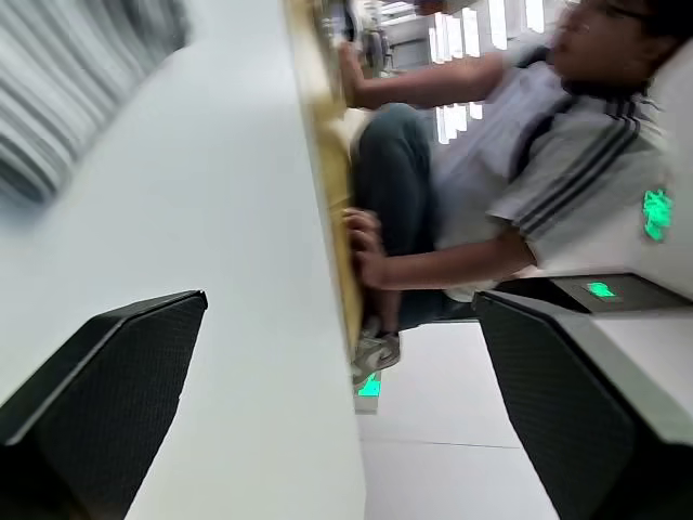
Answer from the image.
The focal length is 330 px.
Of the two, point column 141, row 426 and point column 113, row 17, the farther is point column 113, row 17.
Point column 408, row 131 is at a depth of 663 mm.
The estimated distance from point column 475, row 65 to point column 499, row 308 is 889 mm.
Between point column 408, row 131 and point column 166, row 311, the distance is 680 mm.
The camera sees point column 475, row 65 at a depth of 768 mm.
